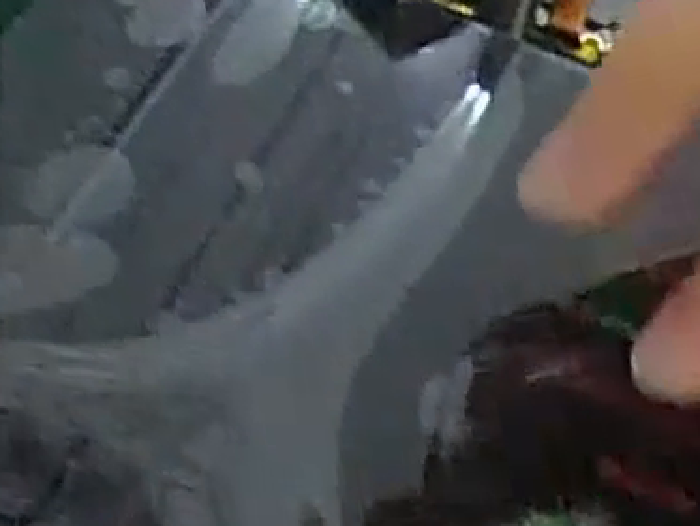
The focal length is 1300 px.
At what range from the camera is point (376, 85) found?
0.818 ft

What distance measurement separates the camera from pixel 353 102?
246 mm

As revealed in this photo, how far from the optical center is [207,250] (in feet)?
0.728

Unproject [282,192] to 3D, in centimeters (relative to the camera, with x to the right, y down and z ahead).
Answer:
(-1.2, -1.3, 23.2)

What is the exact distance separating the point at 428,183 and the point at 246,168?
0.108ft

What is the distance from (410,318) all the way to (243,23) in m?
0.073

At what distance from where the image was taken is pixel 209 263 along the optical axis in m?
0.220

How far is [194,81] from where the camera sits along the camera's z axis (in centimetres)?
24.3

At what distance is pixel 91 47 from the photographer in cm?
24.5

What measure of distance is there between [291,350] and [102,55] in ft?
0.237

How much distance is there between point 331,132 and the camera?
0.240 metres

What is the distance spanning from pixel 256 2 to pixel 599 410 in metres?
0.105

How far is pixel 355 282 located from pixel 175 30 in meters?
0.065

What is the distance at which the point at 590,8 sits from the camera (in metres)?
0.303

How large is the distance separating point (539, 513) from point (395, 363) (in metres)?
0.032

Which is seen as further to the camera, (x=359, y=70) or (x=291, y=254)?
(x=359, y=70)

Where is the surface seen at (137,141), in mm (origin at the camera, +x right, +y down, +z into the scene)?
(-38, -22, 232)

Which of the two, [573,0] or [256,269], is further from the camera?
[573,0]

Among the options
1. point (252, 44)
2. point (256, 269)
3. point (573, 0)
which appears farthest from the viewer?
point (573, 0)

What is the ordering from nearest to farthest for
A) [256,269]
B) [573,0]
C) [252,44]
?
[256,269]
[252,44]
[573,0]

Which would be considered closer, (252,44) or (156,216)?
(156,216)

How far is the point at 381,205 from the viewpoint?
9.21 inches

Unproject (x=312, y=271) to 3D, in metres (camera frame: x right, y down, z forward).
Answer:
(-0.006, 0.001, 0.224)
